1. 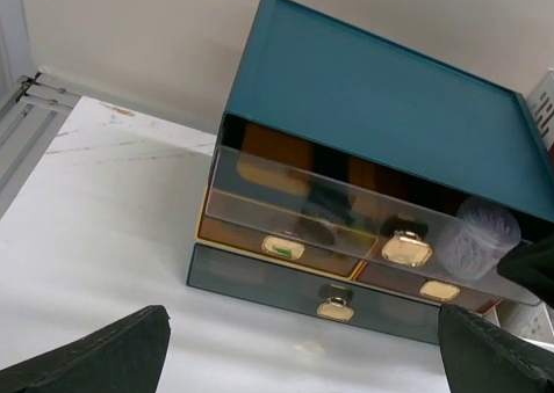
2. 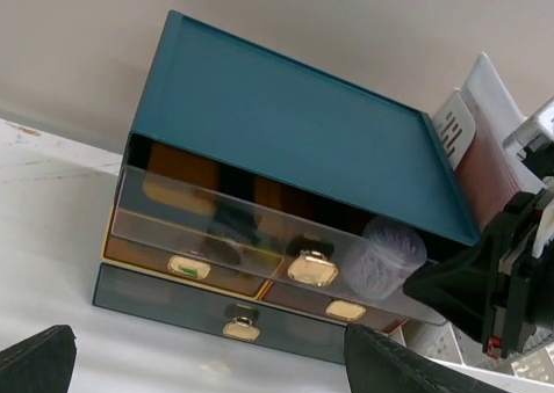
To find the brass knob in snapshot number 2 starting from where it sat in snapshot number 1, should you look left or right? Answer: left
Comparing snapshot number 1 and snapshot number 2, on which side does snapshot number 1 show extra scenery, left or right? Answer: left
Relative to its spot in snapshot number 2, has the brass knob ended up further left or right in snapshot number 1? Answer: right
